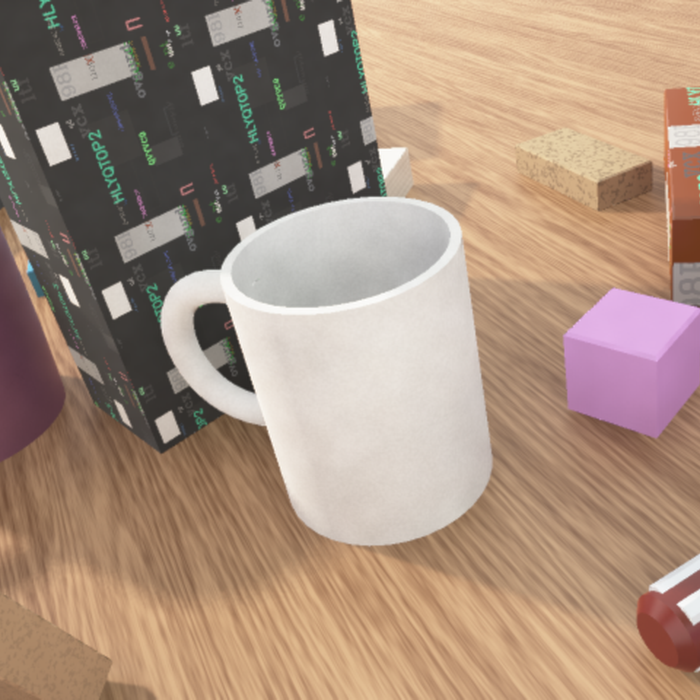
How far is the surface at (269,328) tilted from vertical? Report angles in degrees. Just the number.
0
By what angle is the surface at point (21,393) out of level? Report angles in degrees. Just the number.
86
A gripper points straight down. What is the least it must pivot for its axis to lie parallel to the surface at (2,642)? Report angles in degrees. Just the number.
0
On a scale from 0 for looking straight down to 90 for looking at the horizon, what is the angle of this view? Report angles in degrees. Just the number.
58
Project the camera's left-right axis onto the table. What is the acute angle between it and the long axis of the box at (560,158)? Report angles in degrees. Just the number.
66
